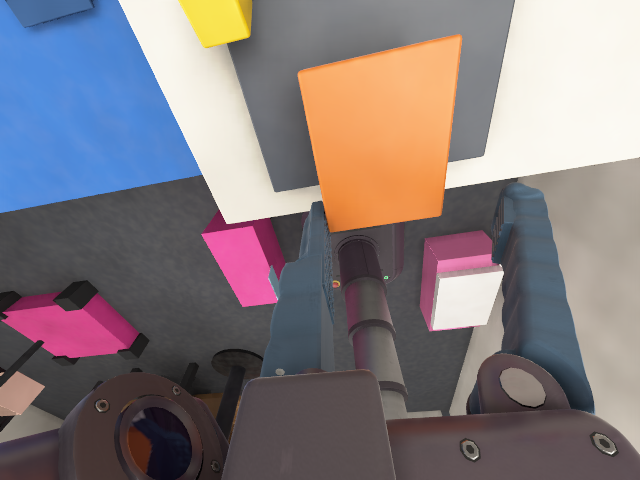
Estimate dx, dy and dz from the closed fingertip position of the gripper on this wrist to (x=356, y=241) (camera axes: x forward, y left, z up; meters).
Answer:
(0.805, -0.143, -0.024)

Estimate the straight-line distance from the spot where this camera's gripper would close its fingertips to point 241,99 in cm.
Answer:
12.3

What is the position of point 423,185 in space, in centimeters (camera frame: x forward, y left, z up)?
(15.7, -6.6, 3.5)

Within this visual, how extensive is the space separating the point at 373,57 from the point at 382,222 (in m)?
0.10

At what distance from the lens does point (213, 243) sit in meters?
1.02

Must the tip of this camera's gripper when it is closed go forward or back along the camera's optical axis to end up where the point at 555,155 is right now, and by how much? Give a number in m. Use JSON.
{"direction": "forward", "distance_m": 0.026}

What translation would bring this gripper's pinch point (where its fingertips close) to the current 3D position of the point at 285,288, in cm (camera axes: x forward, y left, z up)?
(-8.3, 2.4, -4.1)

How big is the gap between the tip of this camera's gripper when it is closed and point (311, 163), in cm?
5.4

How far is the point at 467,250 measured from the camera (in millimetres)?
1135

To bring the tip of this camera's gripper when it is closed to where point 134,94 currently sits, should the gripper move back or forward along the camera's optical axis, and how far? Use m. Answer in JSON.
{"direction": "forward", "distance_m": 0.243}

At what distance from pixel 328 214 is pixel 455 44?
4.30 inches

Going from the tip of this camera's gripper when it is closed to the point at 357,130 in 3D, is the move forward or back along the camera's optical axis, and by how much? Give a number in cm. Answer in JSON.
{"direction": "back", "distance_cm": 6.4}

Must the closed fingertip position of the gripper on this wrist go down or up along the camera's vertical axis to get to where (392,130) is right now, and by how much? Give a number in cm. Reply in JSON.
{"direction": "up", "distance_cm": 4.4}

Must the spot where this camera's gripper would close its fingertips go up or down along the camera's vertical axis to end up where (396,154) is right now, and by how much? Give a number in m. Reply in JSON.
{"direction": "up", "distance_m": 0.034}

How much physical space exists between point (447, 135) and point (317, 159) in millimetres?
75

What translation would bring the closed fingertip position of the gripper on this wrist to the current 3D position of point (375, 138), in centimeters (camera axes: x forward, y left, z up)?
(-6.2, -2.5, 4.1)

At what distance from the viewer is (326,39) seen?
6.58 inches

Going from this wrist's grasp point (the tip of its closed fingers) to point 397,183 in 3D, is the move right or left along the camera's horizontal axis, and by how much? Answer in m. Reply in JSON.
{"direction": "right", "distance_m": 0.043}

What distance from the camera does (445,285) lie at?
115.2 cm

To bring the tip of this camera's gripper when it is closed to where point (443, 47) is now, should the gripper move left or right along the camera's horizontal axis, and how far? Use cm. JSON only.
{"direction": "right", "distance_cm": 5.2}
